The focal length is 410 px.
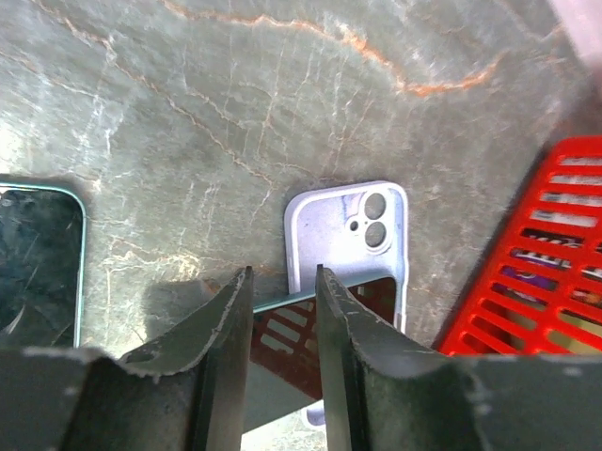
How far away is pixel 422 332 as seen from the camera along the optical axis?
0.967 feet

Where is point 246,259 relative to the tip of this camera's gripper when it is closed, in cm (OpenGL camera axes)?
(-2.3, 0.1, -6.6)

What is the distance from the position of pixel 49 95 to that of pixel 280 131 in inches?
4.03

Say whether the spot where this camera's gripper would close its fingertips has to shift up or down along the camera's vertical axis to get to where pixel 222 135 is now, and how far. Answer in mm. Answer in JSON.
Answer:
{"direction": "up", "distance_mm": 62}

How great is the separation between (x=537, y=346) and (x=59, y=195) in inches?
10.25

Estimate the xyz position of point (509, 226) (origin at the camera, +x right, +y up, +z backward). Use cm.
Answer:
(15.7, -0.1, -30.9)

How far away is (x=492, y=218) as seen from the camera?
29.9 centimetres

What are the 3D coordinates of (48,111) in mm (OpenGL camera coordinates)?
(-102, 46, -159)

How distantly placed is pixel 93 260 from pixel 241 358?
0.380 feet

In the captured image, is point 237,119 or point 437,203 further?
point 437,203

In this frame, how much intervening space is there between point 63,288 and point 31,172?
0.165ft

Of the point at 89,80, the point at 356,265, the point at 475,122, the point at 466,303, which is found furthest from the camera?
the point at 466,303

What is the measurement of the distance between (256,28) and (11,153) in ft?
0.388

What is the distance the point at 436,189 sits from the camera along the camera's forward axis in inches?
10.51

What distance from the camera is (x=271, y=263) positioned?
0.732 ft

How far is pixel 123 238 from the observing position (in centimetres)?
18.4

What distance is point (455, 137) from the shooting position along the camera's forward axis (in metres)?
0.264

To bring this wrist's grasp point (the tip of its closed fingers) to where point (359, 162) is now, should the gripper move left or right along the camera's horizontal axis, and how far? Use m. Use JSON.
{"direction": "right", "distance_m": 0.039}

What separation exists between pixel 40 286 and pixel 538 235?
11.53 inches

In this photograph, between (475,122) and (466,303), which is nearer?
(475,122)

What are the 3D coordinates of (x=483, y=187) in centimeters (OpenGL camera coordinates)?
(12.8, 2.7, -28.7)

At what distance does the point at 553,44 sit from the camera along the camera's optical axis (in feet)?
0.934

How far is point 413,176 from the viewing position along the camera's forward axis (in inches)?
10.03

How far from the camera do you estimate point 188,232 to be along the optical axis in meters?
0.197

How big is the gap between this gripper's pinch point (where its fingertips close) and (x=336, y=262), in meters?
0.093

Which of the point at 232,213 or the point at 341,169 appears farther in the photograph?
the point at 341,169

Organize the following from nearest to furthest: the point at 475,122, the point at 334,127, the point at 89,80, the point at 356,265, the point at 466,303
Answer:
the point at 89,80 → the point at 334,127 → the point at 356,265 → the point at 475,122 → the point at 466,303
